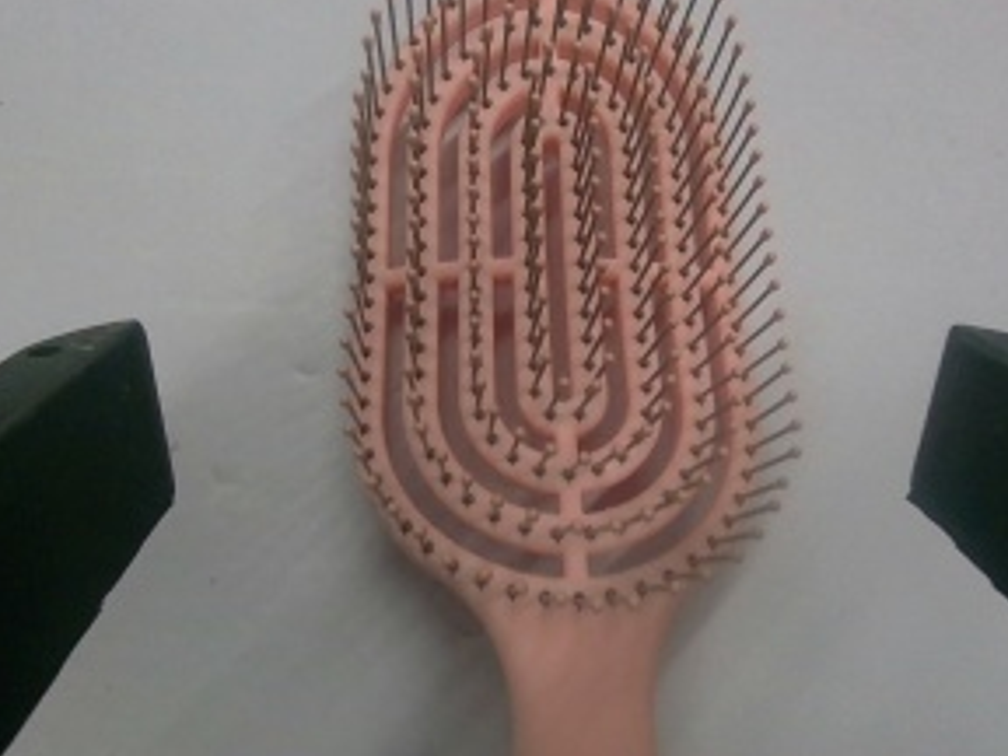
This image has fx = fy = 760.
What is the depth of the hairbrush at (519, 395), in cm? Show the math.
Physical span ≈ 8.3 cm
Endpoints: (348, 395), (792, 395)
Span in the image = 792 − 348 = 444 px
Depth = focal length × physical span ÷ span in the image = 760 × 8.3 ÷ 444 = 14.2 cm
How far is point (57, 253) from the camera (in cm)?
14.5
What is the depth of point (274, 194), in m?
0.15
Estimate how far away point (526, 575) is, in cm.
11.1
